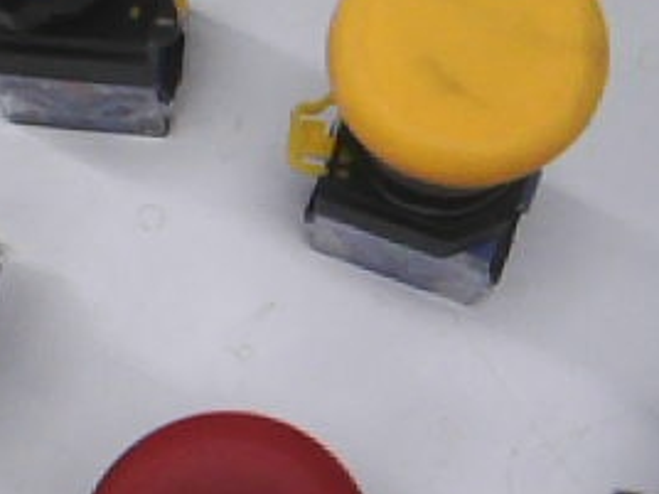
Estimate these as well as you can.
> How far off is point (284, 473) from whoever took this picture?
That's 0.149 m.
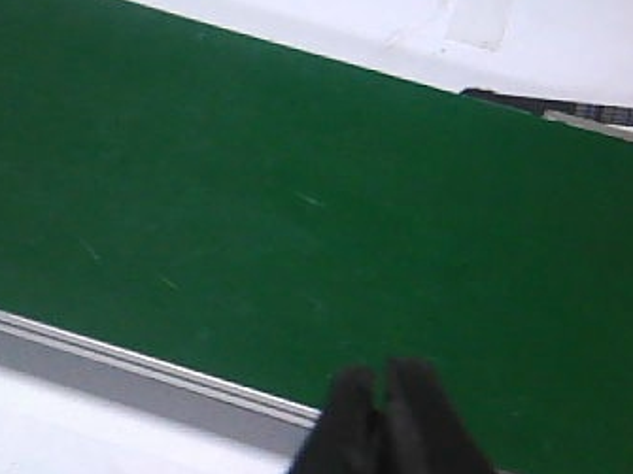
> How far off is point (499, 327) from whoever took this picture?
That's 0.336 m.
